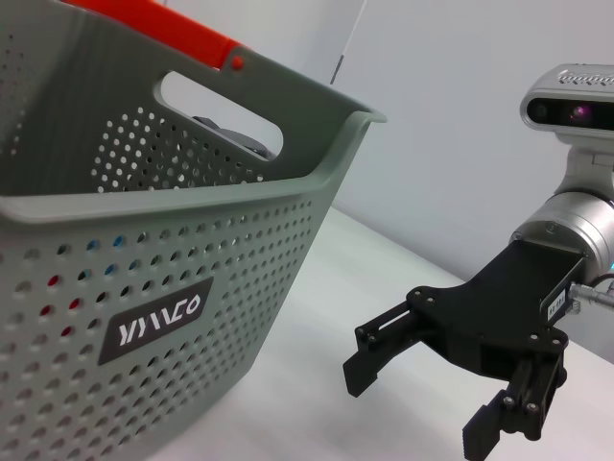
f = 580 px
1. Determine whether the spot at pixel x=198, y=238 is located at a distance greater than 30 cm from the camera. True or false?
False.
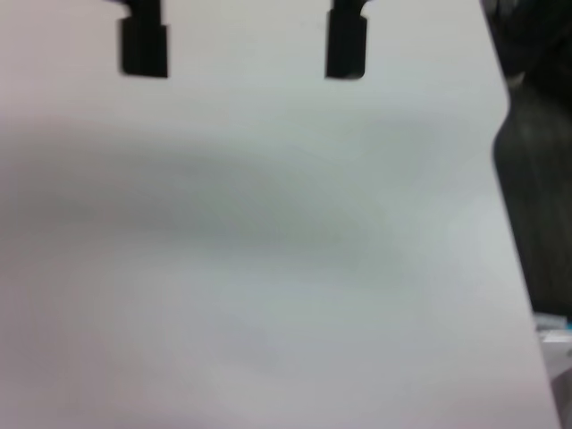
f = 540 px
2. Determine whether the spot at pixel x=399, y=290 is located at a distance greater than 17 cm from the camera. True or false?
True.
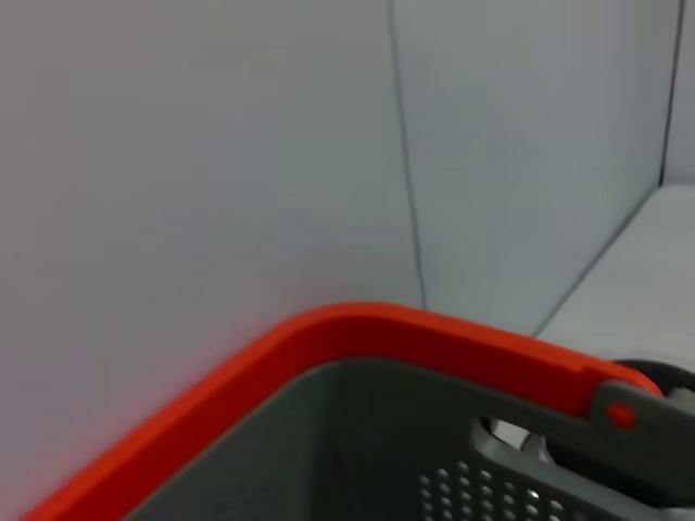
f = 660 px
3. Determine whether the spot at pixel x=679, y=167 is located at a distance greater than 100 cm from the camera. True or false?
False.
